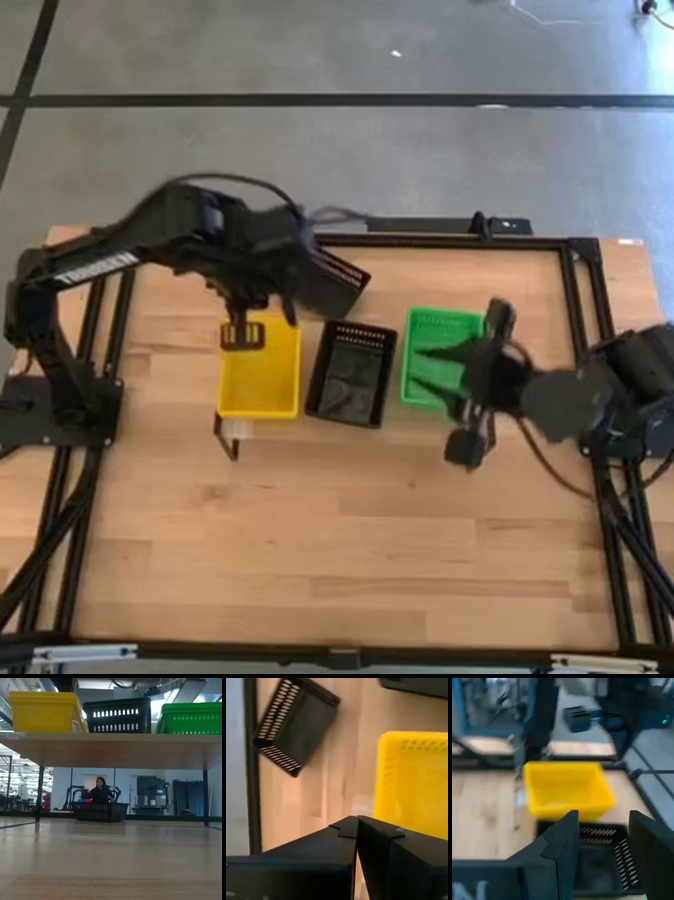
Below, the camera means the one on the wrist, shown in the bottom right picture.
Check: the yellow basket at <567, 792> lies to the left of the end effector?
yes
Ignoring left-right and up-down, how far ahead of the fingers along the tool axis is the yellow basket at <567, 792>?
Around 0.314m forward.
